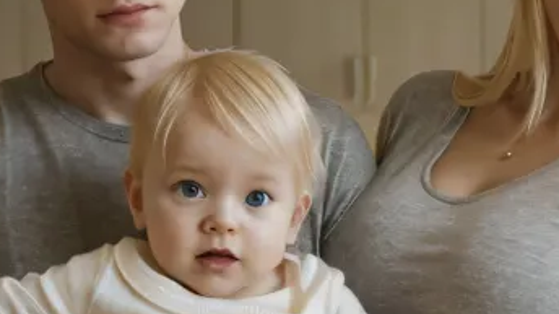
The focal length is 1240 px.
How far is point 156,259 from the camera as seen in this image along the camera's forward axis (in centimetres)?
129

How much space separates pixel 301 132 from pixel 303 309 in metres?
0.18

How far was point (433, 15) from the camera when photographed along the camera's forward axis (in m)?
4.33

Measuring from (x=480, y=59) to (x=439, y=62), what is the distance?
14 centimetres

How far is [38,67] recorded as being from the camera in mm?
1526

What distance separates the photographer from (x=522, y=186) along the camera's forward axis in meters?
1.34

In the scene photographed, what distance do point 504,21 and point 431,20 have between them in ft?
0.84

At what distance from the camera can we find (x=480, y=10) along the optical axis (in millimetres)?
4310

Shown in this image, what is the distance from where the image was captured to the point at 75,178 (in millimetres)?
1424

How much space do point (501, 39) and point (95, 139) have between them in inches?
120

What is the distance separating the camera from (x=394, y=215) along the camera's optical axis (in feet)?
4.57

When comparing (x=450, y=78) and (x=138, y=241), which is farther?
(x=450, y=78)

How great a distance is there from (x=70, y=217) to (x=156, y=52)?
0.21m

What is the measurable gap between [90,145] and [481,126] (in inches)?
18.3

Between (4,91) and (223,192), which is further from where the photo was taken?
(4,91)

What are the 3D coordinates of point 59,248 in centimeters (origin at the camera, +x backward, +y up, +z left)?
(-141, -10, 24)

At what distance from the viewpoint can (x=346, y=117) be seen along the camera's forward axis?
5.01ft

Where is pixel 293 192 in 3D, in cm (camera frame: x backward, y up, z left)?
(-129, -4, -1)

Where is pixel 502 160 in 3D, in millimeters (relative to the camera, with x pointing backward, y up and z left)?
(-1422, -4, -259)

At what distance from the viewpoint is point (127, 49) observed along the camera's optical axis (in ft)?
4.52

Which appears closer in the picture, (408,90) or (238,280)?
(238,280)
